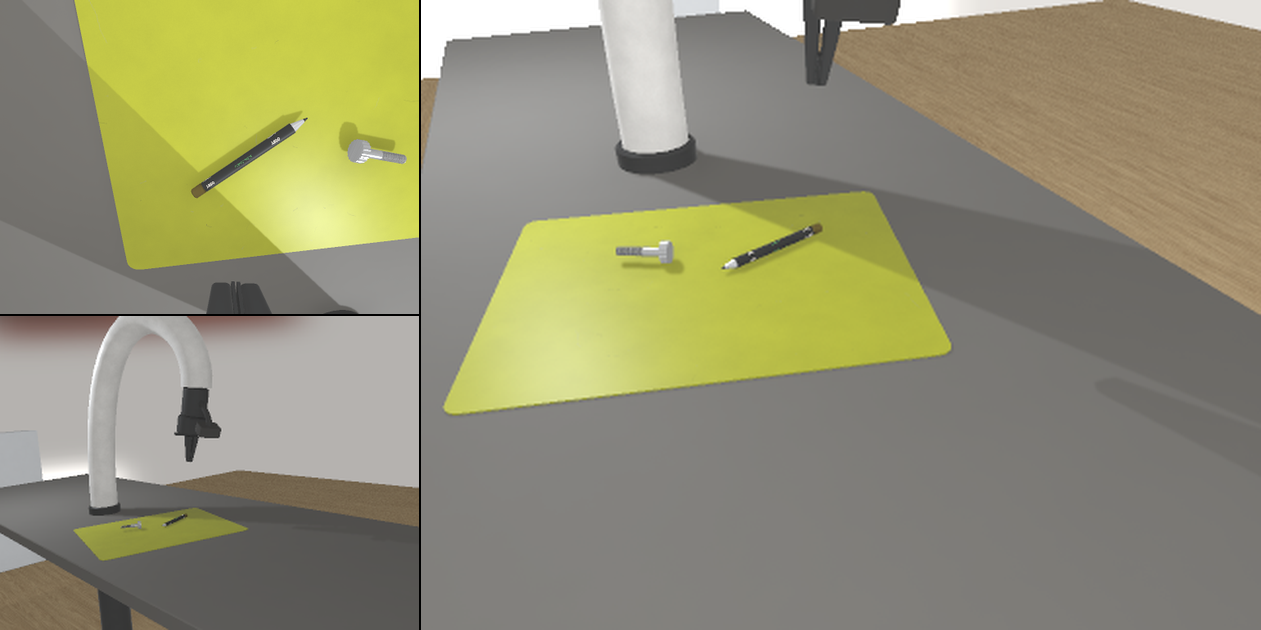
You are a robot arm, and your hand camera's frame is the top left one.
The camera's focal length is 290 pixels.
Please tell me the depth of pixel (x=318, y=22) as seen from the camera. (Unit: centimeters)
Maybe 20.4 centimeters.

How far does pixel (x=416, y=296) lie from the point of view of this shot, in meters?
The camera is 0.348 meters from pixel (x=416, y=296).

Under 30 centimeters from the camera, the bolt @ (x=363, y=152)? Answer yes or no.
yes

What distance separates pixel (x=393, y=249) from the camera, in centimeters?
Estimated at 31.0 centimeters.

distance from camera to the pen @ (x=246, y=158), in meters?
About 0.232 meters from the camera.

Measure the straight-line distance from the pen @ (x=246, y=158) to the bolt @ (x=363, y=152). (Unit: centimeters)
Around 9.2 centimeters, point to point.

